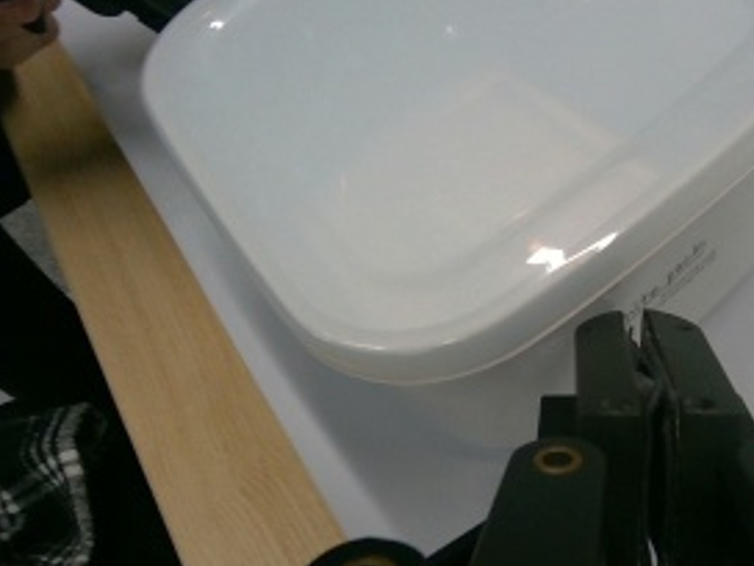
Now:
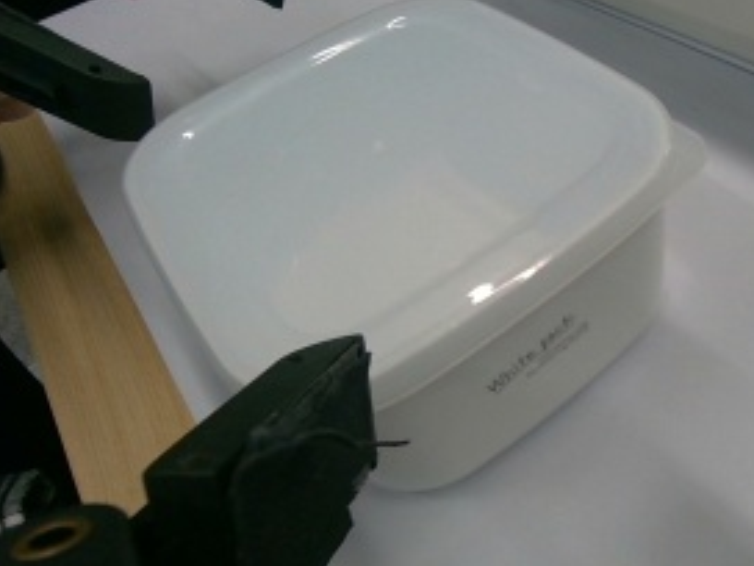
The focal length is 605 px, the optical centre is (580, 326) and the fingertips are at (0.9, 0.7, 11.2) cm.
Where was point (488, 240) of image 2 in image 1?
[577, 175]
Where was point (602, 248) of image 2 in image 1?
[731, 179]
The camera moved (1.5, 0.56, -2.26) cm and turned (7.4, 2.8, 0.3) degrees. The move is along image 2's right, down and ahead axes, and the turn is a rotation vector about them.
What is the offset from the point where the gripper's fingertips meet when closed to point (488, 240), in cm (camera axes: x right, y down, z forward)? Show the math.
Same point in image 1: (577, 175)
Lens distortion: small
With the camera's turn undone = (577, 175) rotated by (-7.4, -2.8, -0.3) degrees = (547, 256)
Shift in x = 547 - 488 = 59 px
Pixels from centre = 547 - 580 = -33 px
Depth = (focal length × move right - pixels from centre × move ahead) / shift = (605 × 1.5 - (-33) × (-2.26)) / 59 = (907.5 - 74.58) / 59 = 832.92 / 59 = 14.1 cm
Right of the camera = (x - centre x) × depth / focal length = (488 - 580) × 14.1 / 605 = -2.1 cm
Down from the camera = (y - centre y) × depth / focal length = (240 - 326) × 14.1 / 605 = -2.0 cm
Offset = (right, down, depth) - fingertips = (-2.1, -2.0, 14.1) - (0.9, 0.7, 11.2) = (-3.0, -2.7, 2.9) cm
Between the fingers? no
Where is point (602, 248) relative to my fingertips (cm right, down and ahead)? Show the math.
Same point in image 1: (731, 179)
Lens distortion: small
With the camera's turn undone = (731, 179) rotated by (-7.4, -2.8, -0.3) degrees = (696, 260)
Shift in x = 696 - 602 = 94 px
Pixels from centre = 696 - 580 = 116 px
Depth = (focal length × move right - pixels from centre × move ahead) / shift = (605 × 1.5 - 116 × (-2.26)) / 94 = (907.5 - (-262.16)) / 94 = 1169.66 / 94 = 12.4 cm
Right of the camera = (x - centre x) × depth / focal length = (602 - 580) × 12.4 / 605 = 0.5 cm
Down from the camera = (y - centre y) × depth / focal length = (248 - 326) × 12.4 / 605 = -1.6 cm
Offset = (right, down, depth) - fingertips = (0.5, -1.6, 12.4) - (0.9, 0.7, 11.2) = (-0.4, -2.3, 1.2) cm
Between the fingers? no
